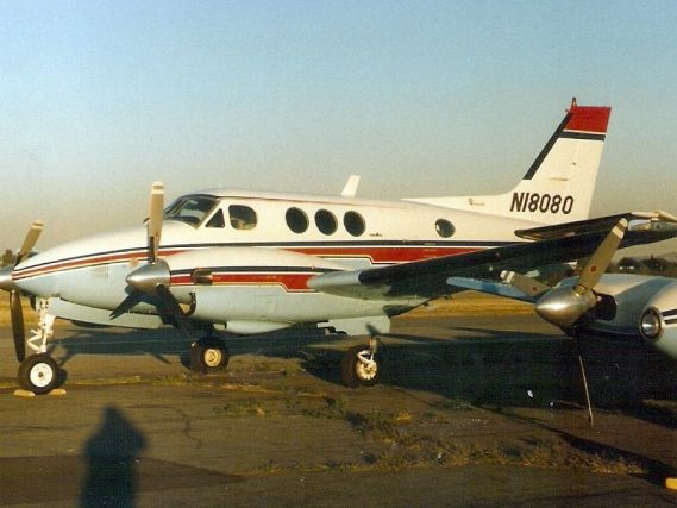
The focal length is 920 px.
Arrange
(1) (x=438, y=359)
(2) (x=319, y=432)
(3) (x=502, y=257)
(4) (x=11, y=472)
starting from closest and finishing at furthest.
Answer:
(4) (x=11, y=472) → (2) (x=319, y=432) → (3) (x=502, y=257) → (1) (x=438, y=359)

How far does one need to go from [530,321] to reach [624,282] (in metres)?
21.5

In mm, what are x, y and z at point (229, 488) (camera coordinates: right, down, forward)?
(-908, 1945, 7676)

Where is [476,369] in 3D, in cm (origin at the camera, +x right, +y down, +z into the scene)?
(259, 217, 1736)

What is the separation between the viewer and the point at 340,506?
7.09 m

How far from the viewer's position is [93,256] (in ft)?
45.5

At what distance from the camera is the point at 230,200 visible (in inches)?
587

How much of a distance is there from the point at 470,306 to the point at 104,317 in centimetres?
3403

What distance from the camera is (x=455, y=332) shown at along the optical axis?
88.0ft

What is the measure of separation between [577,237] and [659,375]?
5.15 meters

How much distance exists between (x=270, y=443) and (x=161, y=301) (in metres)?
4.90

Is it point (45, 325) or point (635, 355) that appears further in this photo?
point (635, 355)

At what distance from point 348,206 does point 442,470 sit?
8086 millimetres

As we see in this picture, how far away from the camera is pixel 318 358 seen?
19268 mm

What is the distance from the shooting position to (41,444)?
31.5ft

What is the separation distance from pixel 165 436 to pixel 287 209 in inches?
231

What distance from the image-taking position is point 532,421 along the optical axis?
37.1 ft

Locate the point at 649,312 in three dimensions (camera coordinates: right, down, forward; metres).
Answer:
(2.59, 0.49, 7.71)

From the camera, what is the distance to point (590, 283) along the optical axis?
8575 millimetres

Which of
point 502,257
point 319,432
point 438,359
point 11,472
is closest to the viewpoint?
point 11,472

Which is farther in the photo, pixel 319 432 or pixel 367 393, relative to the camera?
pixel 367 393

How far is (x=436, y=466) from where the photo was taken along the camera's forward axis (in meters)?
8.71

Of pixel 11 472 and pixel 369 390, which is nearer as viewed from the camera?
pixel 11 472
